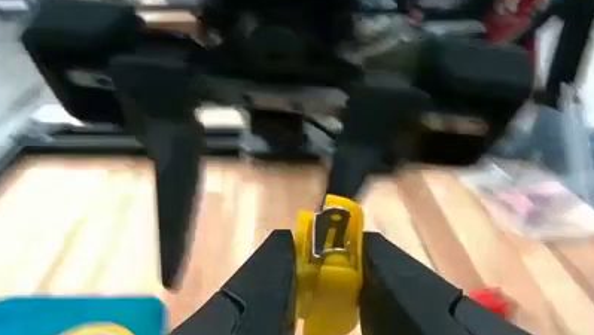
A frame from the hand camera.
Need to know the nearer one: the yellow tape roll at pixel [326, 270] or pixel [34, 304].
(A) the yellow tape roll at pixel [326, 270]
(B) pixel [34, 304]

A

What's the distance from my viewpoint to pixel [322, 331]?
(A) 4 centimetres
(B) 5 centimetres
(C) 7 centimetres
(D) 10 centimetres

D

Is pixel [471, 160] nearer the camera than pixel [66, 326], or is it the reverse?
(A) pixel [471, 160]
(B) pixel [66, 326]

A

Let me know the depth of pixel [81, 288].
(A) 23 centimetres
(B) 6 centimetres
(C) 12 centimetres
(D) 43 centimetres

D

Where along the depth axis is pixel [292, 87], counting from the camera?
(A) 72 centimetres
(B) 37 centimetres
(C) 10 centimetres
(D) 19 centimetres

D

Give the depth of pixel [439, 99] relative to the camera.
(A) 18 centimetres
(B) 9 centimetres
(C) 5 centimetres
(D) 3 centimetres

A

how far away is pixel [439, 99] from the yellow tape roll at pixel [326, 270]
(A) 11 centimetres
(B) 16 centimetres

A

